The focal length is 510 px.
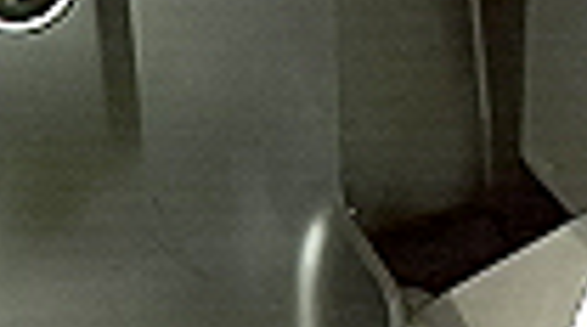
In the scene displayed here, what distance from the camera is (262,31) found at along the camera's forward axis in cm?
26.8

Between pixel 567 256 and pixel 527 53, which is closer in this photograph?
pixel 567 256

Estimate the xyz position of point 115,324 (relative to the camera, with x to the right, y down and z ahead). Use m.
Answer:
(-0.085, 0.077, 0.233)

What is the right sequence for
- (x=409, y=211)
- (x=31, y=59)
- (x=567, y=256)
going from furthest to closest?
(x=409, y=211) → (x=567, y=256) → (x=31, y=59)

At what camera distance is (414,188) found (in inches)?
15.41

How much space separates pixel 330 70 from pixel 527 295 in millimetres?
155

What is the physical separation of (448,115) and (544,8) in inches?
4.25

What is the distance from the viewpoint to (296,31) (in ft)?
0.92

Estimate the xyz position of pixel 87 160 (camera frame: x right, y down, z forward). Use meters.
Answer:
(-0.090, -0.001, 0.215)

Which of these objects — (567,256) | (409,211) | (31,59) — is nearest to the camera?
(31,59)

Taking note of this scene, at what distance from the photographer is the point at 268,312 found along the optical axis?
286 millimetres

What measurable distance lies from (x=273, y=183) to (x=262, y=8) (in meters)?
0.09

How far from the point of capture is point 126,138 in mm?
225

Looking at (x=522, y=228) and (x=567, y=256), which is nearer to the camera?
(x=567, y=256)

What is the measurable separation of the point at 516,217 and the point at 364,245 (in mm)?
191

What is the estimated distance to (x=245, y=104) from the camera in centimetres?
26.5

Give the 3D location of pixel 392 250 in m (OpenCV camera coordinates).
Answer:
(0.070, 0.064, 0.372)

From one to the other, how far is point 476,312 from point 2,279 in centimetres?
22.9

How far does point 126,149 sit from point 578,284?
212mm

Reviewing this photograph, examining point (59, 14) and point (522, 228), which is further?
point (522, 228)

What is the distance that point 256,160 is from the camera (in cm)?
27.1

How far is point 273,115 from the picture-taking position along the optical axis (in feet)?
0.90

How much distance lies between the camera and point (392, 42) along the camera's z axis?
1.265 ft
